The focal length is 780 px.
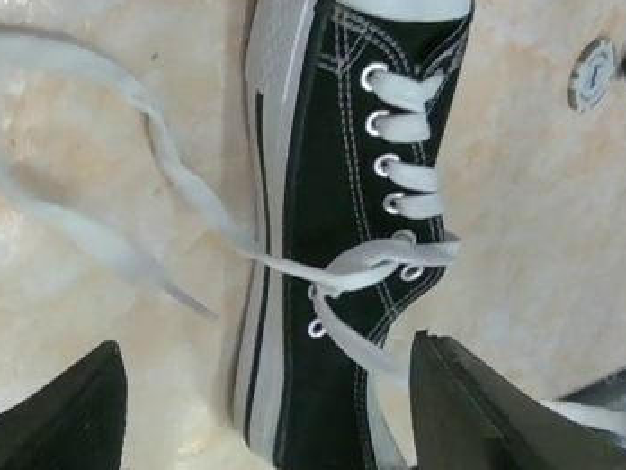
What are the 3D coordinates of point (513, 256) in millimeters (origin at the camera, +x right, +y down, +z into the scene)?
(116, 13, 460)

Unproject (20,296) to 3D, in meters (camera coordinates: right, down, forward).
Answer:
(-0.093, 0.019, 0.241)

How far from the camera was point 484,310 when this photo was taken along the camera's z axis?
467 millimetres

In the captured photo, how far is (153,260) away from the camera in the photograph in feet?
0.896

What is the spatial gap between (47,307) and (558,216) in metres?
0.330

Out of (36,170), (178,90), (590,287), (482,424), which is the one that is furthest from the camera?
(590,287)

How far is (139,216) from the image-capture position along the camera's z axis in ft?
0.852

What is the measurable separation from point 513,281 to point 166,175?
27.7 centimetres

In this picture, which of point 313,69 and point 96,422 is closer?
point 96,422

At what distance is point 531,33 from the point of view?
0.374 m

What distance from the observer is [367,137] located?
0.263 meters

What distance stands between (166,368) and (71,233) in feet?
0.260

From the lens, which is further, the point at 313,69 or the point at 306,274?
the point at 306,274

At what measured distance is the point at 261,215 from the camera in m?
0.291

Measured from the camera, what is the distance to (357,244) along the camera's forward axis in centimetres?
28.9

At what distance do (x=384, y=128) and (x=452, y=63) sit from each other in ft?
0.160

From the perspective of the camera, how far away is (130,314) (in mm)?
276

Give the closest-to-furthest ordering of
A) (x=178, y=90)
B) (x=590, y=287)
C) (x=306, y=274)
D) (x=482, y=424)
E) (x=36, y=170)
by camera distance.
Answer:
(x=482, y=424)
(x=36, y=170)
(x=178, y=90)
(x=306, y=274)
(x=590, y=287)

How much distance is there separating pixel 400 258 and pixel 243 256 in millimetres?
63

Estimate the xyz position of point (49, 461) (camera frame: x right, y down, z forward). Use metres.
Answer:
(-0.034, 0.029, 0.097)

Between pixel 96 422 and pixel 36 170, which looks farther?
pixel 36 170

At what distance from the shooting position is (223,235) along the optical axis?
11.46 inches

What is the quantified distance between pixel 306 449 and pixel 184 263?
98 mm
